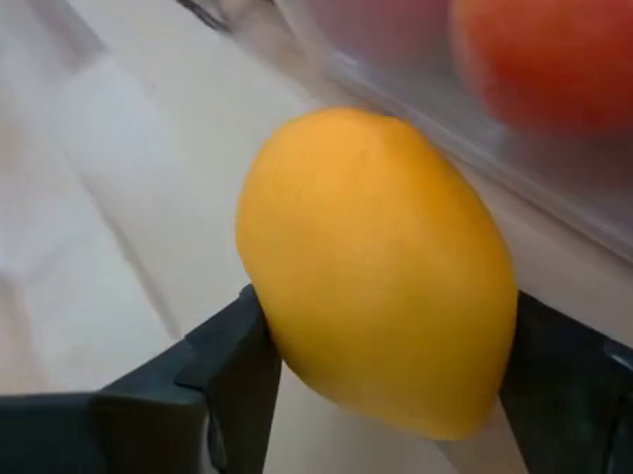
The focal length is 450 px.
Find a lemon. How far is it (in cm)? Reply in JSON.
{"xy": [373, 252], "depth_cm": 7.5}
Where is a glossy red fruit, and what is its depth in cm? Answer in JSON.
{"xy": [597, 48], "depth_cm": 7.9}
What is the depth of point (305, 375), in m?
0.087
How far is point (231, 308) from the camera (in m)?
0.089
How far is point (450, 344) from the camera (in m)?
0.075
